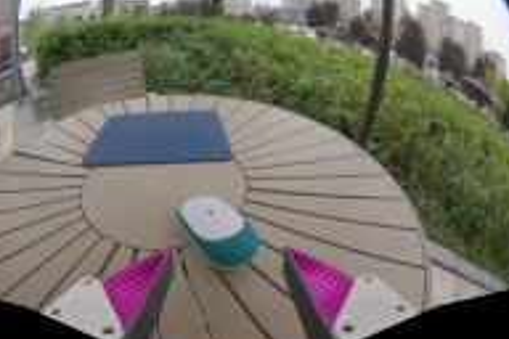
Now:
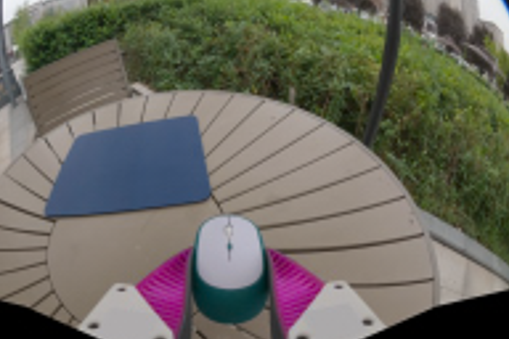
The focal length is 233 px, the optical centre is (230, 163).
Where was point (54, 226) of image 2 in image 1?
[91, 171]
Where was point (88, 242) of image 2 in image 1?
[126, 181]
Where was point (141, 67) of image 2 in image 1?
[150, 85]
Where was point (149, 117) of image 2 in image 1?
[176, 108]
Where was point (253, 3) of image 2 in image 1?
[260, 34]
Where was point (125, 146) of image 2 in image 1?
[158, 124]
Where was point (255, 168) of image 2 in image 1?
[266, 145]
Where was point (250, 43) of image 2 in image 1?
[255, 71]
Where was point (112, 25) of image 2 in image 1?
[125, 40]
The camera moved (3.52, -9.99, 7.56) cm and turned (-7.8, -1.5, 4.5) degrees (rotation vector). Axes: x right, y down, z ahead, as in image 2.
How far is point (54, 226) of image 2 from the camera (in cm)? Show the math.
Match in image 1: (91, 171)
Lens distortion: too large to triangulate
Depth ≈ 23.9 cm
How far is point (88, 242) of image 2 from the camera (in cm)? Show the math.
Match in image 1: (126, 181)
Lens distortion: too large to triangulate
Depth ≈ 22.9 cm
